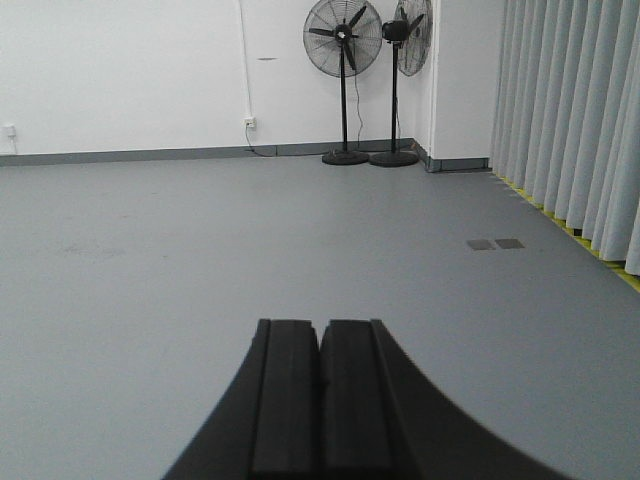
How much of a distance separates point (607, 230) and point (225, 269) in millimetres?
1605

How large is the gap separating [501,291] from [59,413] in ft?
5.159

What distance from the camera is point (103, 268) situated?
7.609 ft

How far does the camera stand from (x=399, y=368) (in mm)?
108

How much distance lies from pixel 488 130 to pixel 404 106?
0.844 m

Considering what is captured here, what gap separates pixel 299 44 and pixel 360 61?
500 millimetres

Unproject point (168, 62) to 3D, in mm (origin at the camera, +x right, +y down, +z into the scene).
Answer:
(-1209, -1305, 3976)

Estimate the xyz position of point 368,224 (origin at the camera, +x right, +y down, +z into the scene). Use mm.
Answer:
(262, -6, 2674)

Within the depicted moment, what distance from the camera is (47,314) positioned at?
1.953 metres

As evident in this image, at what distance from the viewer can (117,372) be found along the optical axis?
1.599 m

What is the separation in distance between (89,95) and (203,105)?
0.927 m

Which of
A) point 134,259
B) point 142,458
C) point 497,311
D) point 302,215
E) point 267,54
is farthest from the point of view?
point 267,54

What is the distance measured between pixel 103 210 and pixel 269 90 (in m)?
1.661

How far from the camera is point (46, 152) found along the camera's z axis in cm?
426.3

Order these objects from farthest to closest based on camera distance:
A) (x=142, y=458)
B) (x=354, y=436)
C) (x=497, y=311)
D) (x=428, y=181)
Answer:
(x=428, y=181) → (x=497, y=311) → (x=142, y=458) → (x=354, y=436)

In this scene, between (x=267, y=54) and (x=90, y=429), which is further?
(x=267, y=54)

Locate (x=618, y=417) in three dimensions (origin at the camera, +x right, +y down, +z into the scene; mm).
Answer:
(788, 507, 1323)

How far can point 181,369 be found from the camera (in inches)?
62.84

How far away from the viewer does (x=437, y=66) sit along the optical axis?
323.5 centimetres

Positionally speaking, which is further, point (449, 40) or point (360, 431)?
point (449, 40)

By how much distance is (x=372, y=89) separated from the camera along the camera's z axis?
3.964 meters

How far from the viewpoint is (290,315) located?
71.21 inches

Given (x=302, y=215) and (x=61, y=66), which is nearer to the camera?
(x=302, y=215)
